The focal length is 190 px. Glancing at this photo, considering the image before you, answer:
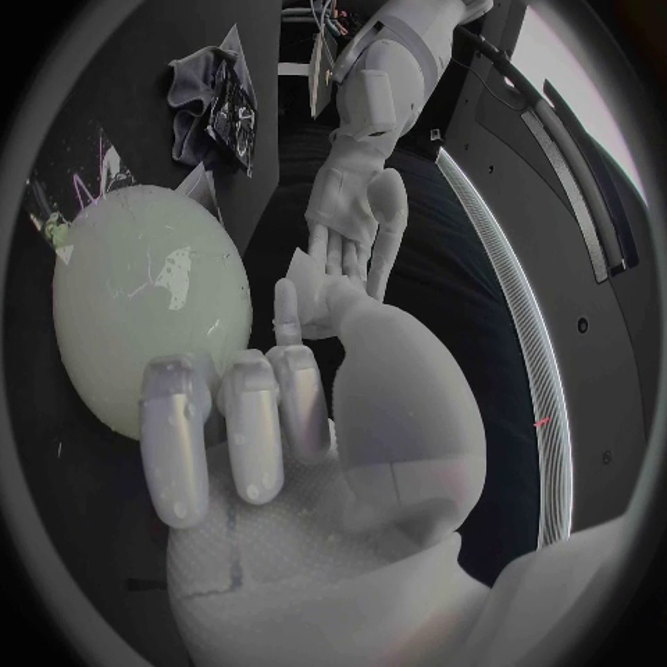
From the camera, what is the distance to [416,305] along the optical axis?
2.943ft

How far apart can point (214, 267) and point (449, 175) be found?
2.88 meters

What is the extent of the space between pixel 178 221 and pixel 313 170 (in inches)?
54.41

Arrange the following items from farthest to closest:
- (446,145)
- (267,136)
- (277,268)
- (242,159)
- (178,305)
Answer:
(446,145) → (277,268) → (267,136) → (242,159) → (178,305)

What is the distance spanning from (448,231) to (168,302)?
1750 mm

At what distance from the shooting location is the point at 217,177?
244 millimetres

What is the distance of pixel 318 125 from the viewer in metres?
1.63

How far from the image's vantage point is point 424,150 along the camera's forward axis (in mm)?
1981

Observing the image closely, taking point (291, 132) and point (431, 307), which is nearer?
point (431, 307)

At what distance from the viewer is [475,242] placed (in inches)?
52.74

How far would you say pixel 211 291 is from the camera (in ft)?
0.32

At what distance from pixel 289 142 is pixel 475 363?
6.559 ft

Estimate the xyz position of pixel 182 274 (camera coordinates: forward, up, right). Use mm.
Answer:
(80, 25, -78)

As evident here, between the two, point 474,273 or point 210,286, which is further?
point 474,273

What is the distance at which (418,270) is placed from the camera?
1.00 meters

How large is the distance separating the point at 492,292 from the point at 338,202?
1581 mm

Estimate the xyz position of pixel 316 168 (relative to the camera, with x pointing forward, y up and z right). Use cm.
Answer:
(115.2, 95.5, -9.0)

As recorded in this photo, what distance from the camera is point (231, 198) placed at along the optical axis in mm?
307

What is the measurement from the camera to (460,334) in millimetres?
896

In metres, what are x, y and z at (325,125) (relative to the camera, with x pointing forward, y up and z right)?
(1.655, 1.930, -0.031)

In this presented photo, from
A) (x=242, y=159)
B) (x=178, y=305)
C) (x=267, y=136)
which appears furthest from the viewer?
(x=267, y=136)

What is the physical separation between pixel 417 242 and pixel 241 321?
1.27 metres

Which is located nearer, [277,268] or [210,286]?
[210,286]
